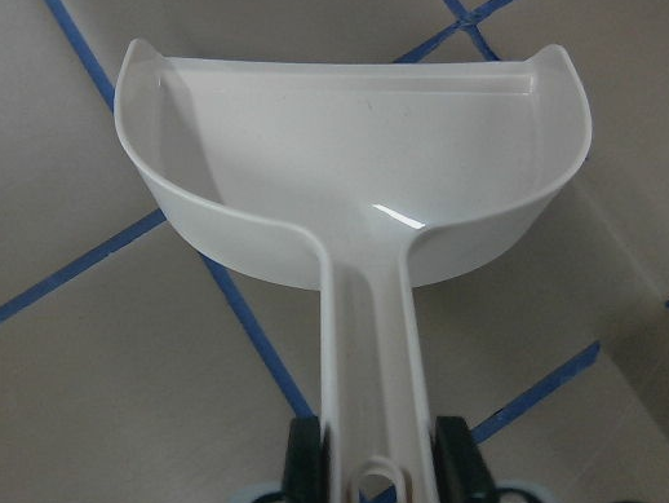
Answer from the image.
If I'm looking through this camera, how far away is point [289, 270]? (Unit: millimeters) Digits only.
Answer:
222
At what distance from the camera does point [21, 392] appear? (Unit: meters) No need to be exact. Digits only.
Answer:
0.39
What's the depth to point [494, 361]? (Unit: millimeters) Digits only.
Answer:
399
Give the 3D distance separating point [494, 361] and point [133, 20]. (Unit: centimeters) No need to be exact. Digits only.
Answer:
35
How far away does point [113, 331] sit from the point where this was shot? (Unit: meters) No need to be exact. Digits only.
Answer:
0.40
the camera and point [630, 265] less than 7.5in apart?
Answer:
No.
